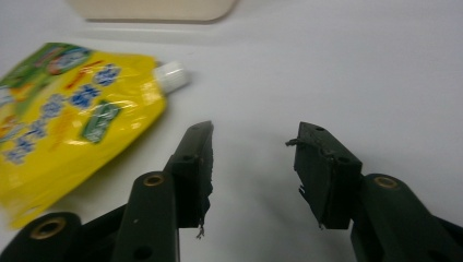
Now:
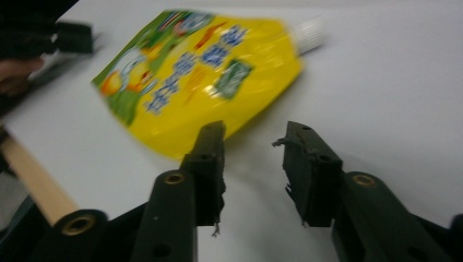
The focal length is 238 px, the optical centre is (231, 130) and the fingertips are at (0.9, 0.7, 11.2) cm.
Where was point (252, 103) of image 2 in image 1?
[118, 144]
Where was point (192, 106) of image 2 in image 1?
[58, 152]
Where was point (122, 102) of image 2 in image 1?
out of view
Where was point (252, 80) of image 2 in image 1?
[120, 121]
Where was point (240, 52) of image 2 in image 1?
[111, 92]
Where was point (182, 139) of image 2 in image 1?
[44, 190]
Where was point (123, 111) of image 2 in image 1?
out of view
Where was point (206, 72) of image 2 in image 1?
[75, 115]
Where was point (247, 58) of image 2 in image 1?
[117, 98]
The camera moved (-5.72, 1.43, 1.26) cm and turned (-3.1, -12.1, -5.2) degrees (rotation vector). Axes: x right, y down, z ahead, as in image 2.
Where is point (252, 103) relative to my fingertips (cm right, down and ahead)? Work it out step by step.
Match in image 1: (118, 144)
Lens distortion: small
Corrected for the turn = (118, 144) rotated by (3.1, 12.1, 5.2) degrees = (175, 123)
Parallax in x = 175 - 252 = -77 px
Pixels from centre = 175 - 231 = -56 px
Depth = (focal length * move right - pixels from centre * move ahead) / parallax = (238 * (-5.72) - (-56) * 1.26) / (-77) = (-1361.36 - (-70.56)) / (-77) = -1290.8 / (-77) = 16.8 cm
Right of the camera = (x - centre x) * depth / focal length = (252 - 231) * 16.8 / 238 = 1.5 cm
Down from the camera = (y - centre y) * depth / focal length = (103 - 130) * 16.8 / 238 = -1.9 cm
From the fingertips = (right, down, depth) - fingertips = (1.5, -1.9, 16.8) - (0.9, 0.7, 11.2) = (0.6, -2.6, 5.6) cm
Between the fingers? no
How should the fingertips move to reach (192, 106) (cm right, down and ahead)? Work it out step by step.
Match in image 1: (58, 152)
Lens distortion: small
Corrected for the turn = (58, 152) rotated by (3.1, 12.1, 5.2) degrees = (125, 125)
Parallax in x = 125 - 192 = -67 px
Pixels from centre = 125 - 231 = -106 px
Depth = (focal length * move right - pixels from centre * move ahead) / parallax = (238 * (-5.72) - (-106) * 1.26) / (-67) = (-1361.36 - (-133.56)) / (-67) = -1227.8 / (-67) = 18.3 cm
Right of the camera = (x - centre x) * depth / focal length = (192 - 231) * 18.3 / 238 = -3.0 cm
Down from the camera = (y - centre y) * depth / focal length = (106 - 130) * 18.3 / 238 = -1.8 cm
From the fingertips = (right, down, depth) - fingertips = (-3.0, -1.8, 18.3) - (0.9, 0.7, 11.2) = (-3.9, -2.5, 7.1) cm
Between the fingers? no
